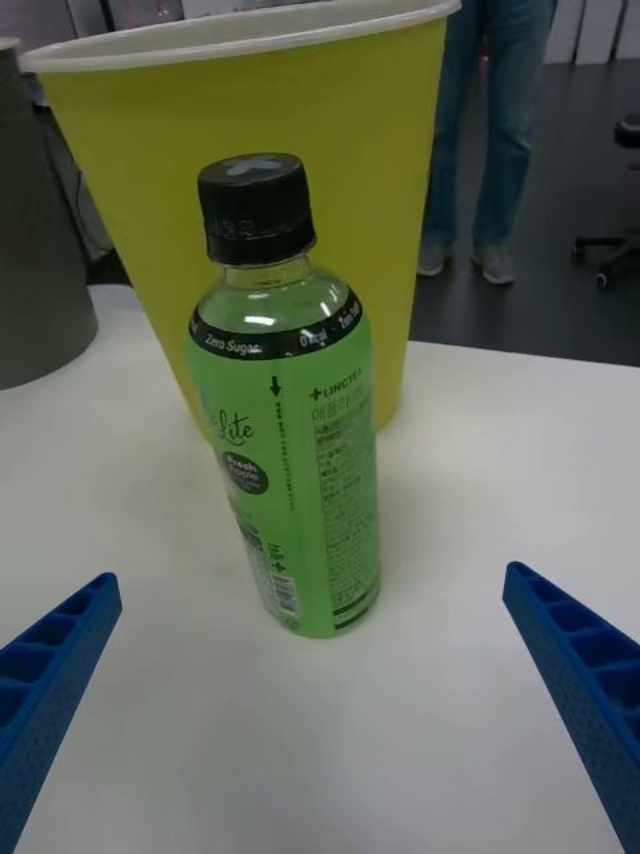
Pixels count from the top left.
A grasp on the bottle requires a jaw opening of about 5.5 centimetres.
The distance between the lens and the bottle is 15.6 centimetres.
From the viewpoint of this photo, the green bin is 22.5 centimetres away.
